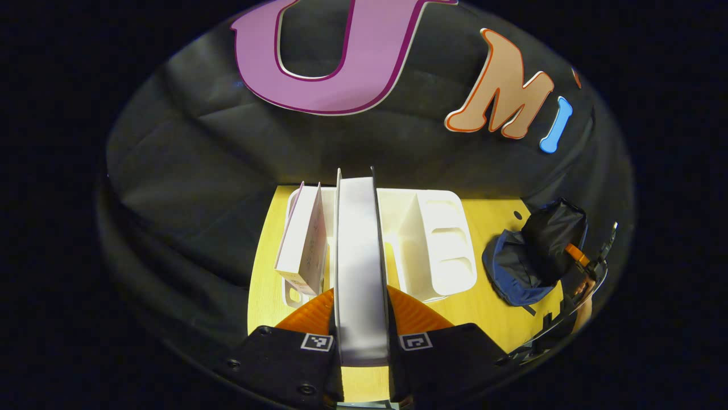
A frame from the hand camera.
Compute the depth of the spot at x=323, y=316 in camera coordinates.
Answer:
0.089 metres
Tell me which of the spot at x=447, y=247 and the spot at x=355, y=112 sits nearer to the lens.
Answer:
The spot at x=355, y=112
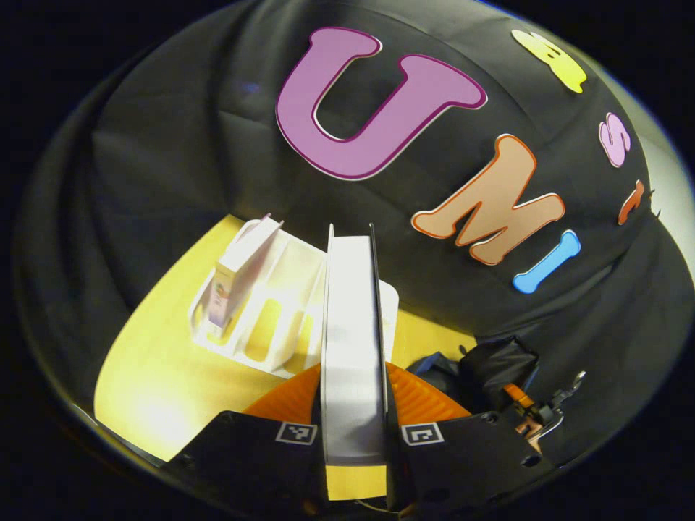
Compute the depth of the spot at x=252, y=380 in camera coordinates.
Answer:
0.385 metres
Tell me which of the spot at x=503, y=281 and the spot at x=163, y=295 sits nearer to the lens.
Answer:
The spot at x=163, y=295
